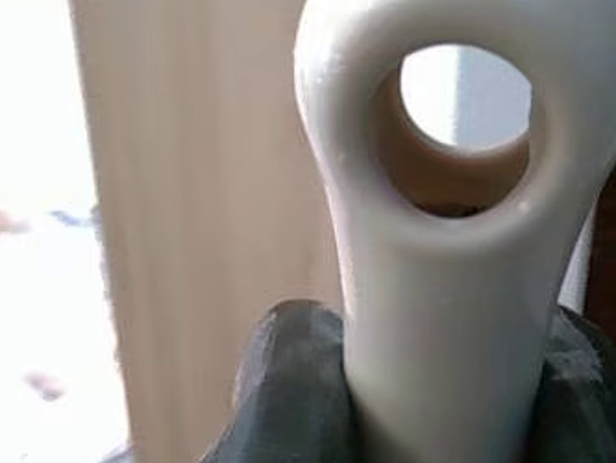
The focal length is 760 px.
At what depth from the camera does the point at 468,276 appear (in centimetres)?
6.3

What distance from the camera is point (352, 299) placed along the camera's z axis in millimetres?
72

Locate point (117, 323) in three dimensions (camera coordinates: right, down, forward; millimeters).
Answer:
(-306, 150, 1243)

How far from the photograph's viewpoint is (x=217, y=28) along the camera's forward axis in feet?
3.61

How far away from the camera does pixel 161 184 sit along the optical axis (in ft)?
3.83

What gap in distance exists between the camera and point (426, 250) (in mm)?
64

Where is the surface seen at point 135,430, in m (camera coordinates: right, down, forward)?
(-0.297, 0.346, 1.312)

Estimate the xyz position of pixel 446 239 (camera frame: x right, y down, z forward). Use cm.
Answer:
(1.2, 0.1, 6.3)

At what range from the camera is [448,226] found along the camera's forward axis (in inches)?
2.52

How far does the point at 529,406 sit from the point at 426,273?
21mm

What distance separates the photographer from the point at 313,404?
0.07m

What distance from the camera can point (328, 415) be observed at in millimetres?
71

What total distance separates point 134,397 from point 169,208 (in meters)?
0.34

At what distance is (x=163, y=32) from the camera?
3.621ft
